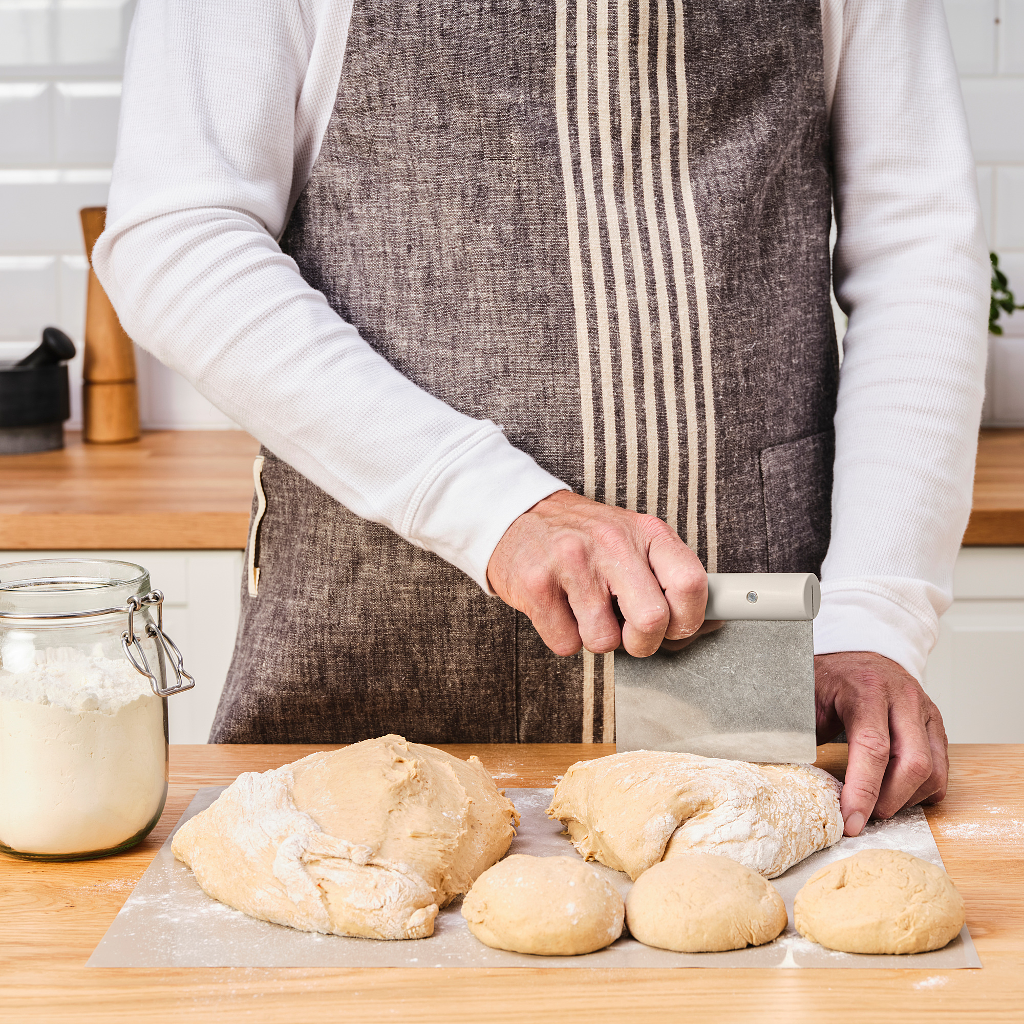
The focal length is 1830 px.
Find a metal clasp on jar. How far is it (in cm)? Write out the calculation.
Location: (160, 640)
Edge pixels: (134, 595), (173, 692)
Apparent span = √((173 - 134)² + (692 - 595)²) = 105 px
True span ≈ 7.3 cm
Depth = focal length · true span / apparent span = 1830 · 7.3 / 105 = 127.2 cm
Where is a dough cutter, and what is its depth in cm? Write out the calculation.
Location: (730, 677)
Edge pixels: (619, 748), (820, 601)
Apparent span = √((820 - 619)² + (748 - 601)²) = 249 px
True span ≈ 18.1 cm
Depth = focal length · true span / apparent span = 1830 · 18.1 / 249 = 133.0 cm
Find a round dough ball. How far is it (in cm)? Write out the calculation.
Location: (879, 905)
Edge pixels: (793, 905), (961, 905)
Apparent span = 961 - 793 = 168 px
True span ≈ 10.5 cm
Depth = focal length · true span / apparent span = 1830 · 10.5 / 168 = 114.4 cm
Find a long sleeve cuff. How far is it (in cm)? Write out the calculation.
Location: (475, 502)
Edge pixels: (430, 549), (524, 452)
Apparent span = √((524 - 430)² + (549 - 452)²) = 135 px
True span ≈ 10.0 cm
Depth = focal length · true span / apparent span = 1830 · 10.0 / 135 = 135.6 cm
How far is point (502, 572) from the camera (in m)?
1.346
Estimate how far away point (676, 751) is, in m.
1.345
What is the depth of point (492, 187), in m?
1.540
